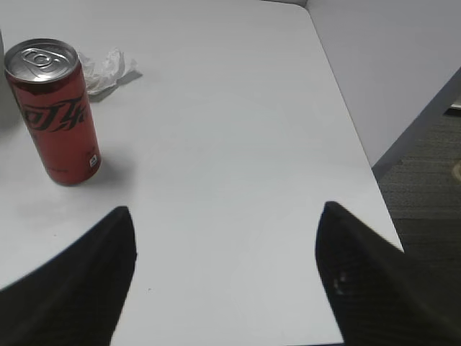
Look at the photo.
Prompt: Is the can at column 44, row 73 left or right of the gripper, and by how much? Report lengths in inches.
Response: 5.4 inches left

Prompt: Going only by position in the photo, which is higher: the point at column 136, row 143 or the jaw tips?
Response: the point at column 136, row 143

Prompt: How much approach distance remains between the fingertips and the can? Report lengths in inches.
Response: 7.1 inches

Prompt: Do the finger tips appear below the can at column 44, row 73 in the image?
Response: yes

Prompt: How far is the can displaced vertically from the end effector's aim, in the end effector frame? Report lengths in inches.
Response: 0.8 inches up

